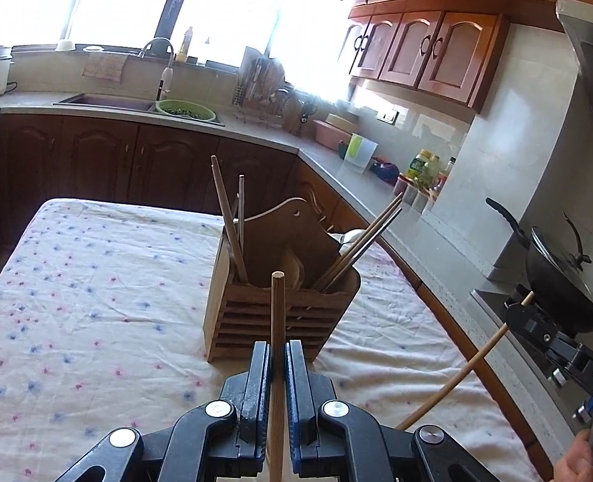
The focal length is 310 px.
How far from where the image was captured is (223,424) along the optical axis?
6.7 cm

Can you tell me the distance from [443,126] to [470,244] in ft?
2.327

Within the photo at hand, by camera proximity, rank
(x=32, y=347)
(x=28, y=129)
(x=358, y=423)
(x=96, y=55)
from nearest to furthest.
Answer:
(x=358, y=423) → (x=32, y=347) → (x=28, y=129) → (x=96, y=55)

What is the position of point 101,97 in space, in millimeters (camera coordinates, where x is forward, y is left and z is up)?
(1296, 1010, 798)

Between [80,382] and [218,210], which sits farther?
[218,210]

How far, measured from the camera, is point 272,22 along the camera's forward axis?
163.9 cm

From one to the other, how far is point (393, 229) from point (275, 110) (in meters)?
1.120

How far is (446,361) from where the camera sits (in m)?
0.479

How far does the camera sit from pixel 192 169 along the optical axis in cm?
128.6

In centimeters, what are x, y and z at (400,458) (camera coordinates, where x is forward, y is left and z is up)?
(5.9, -2.6, -5.1)

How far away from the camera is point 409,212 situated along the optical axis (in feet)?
3.574

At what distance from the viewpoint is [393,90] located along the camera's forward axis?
1.463 metres

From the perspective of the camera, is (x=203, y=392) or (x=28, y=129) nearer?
(x=203, y=392)

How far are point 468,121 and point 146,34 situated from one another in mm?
1804

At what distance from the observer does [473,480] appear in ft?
0.143

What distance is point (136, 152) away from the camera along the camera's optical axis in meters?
1.153

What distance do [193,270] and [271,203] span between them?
1.066 meters

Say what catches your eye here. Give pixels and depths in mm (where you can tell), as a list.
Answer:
- flowered cloth [87,323]: 292 mm
- wooden holder [245,315]: 302 mm
- wooden chopstick [277,394]
